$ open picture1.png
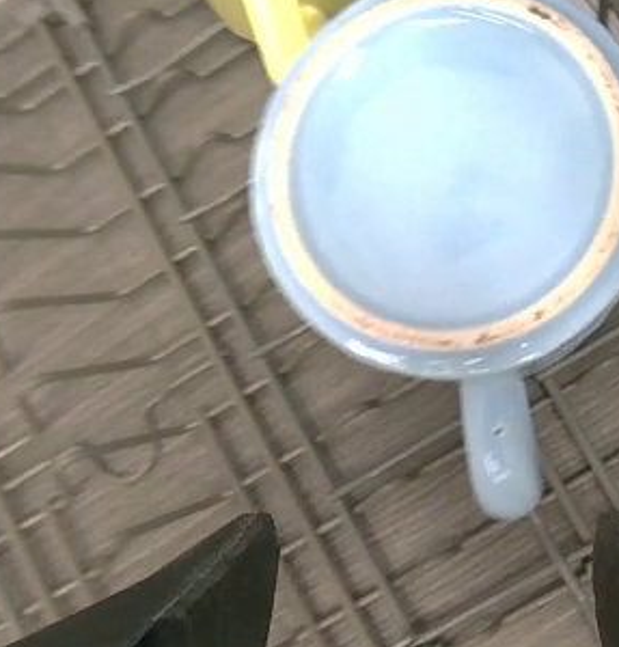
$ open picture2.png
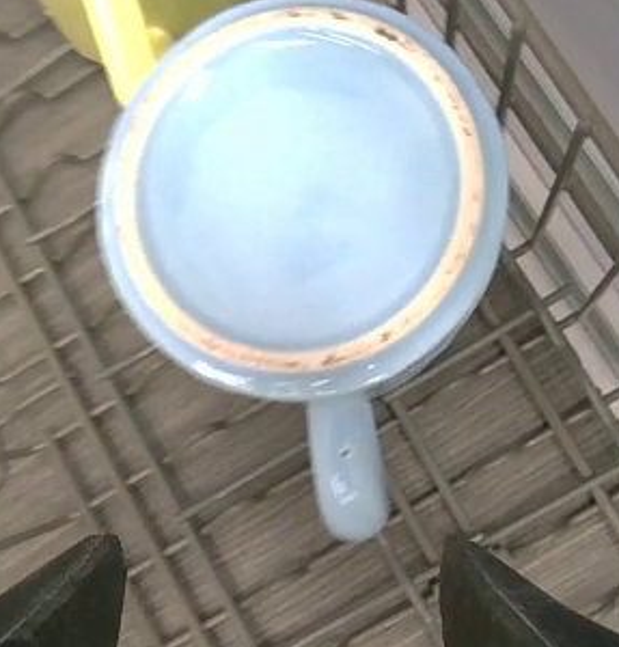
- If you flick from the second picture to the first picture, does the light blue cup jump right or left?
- right
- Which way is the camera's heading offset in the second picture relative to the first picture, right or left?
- right
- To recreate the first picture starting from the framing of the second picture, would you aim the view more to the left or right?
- left
